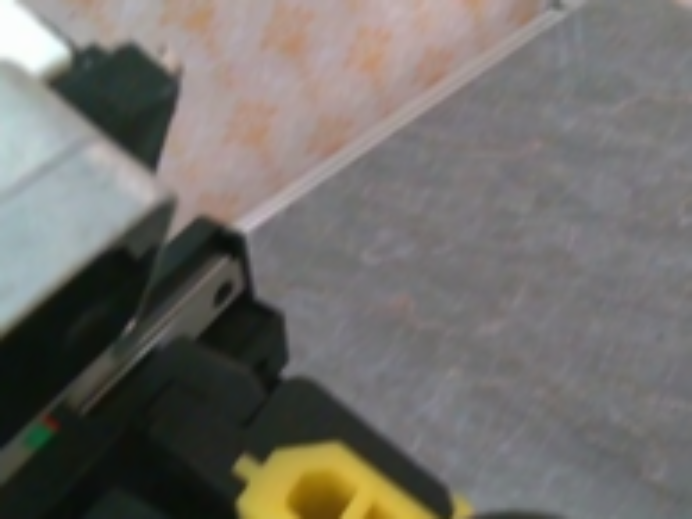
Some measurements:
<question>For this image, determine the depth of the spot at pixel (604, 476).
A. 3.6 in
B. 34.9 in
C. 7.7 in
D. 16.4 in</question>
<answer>D.</answer>
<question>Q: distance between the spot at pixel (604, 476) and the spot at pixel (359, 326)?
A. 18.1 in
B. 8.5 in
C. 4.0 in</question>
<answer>B.</answer>
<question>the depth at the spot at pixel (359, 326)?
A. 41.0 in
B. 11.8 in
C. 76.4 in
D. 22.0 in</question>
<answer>D.</answer>
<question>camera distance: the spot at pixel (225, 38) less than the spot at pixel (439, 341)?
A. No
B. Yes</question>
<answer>A.</answer>
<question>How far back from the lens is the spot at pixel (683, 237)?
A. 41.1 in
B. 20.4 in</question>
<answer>B.</answer>
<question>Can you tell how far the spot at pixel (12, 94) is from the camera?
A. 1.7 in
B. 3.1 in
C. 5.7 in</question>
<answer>B.</answer>
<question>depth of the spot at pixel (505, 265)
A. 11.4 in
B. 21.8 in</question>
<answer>B.</answer>
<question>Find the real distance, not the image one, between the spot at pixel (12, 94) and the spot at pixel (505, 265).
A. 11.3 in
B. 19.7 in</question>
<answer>B.</answer>
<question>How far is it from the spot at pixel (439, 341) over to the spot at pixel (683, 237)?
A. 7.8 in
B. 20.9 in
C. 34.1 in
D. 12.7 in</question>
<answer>A.</answer>
